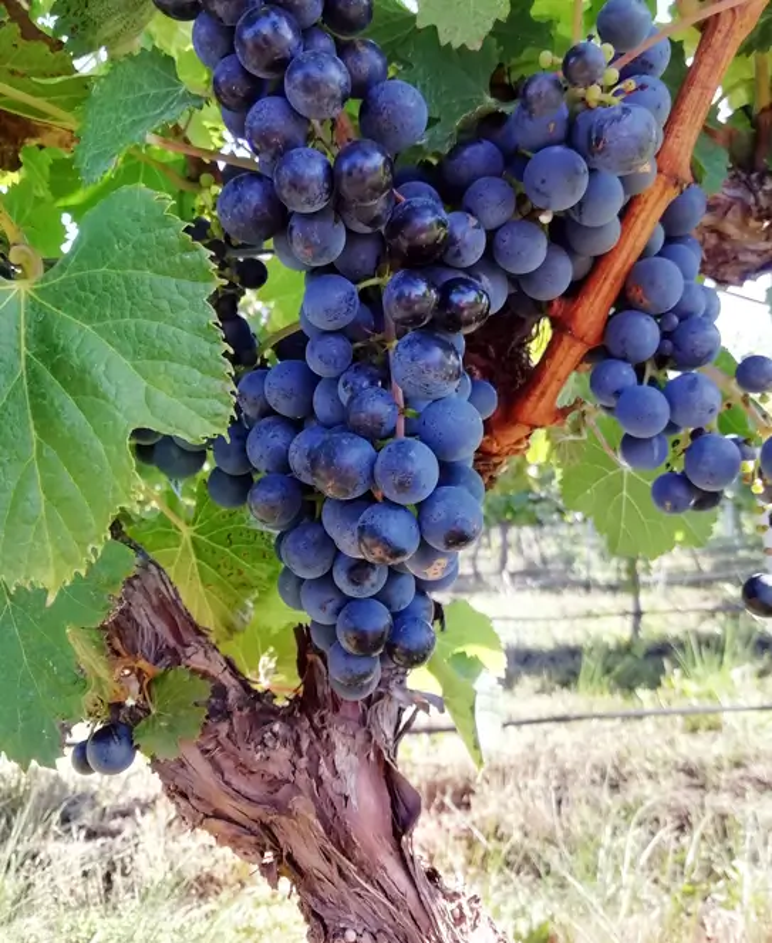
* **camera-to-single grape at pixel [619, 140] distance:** 26.7cm
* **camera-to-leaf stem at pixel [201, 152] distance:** 30.4cm
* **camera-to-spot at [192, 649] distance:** 37.7cm
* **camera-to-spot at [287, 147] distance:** 26.5cm
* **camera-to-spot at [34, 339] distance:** 28.4cm
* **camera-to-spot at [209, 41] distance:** 27.3cm
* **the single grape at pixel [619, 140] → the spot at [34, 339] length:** 12.9cm
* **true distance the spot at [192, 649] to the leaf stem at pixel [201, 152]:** 14.3cm
